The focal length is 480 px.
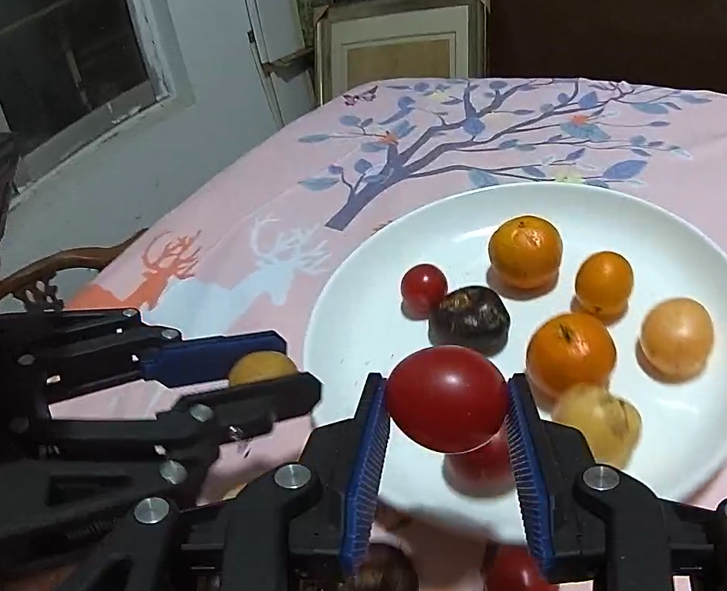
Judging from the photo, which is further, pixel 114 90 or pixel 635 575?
pixel 114 90

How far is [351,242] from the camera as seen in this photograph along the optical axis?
0.397m

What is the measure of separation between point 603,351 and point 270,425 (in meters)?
0.153

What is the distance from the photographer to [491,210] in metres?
0.335

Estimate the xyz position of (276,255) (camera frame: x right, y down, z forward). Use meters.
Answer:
(-0.075, -0.033, 0.404)

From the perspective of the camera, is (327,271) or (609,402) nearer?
(609,402)

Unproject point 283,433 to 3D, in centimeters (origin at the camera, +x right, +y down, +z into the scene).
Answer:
(-4.8, 7.9, 26.7)

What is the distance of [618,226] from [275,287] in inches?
10.20

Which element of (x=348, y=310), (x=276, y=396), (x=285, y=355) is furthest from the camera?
(x=348, y=310)

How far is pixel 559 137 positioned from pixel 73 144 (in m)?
1.294

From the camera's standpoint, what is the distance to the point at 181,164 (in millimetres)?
1389

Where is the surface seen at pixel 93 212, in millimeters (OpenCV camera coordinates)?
(-790, -221, 1204)

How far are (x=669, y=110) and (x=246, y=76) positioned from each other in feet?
4.484

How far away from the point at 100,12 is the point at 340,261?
134.3 cm

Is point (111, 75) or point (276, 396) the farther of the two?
point (111, 75)

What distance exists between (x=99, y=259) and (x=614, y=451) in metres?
0.786

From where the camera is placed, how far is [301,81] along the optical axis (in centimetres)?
163.8

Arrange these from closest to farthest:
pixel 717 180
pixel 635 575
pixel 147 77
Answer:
pixel 635 575
pixel 717 180
pixel 147 77

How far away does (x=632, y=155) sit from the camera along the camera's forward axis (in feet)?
1.311

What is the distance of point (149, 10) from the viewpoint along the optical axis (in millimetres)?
1164

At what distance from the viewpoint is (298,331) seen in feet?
1.077

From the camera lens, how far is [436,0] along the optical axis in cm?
124.3

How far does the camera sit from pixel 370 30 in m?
1.394
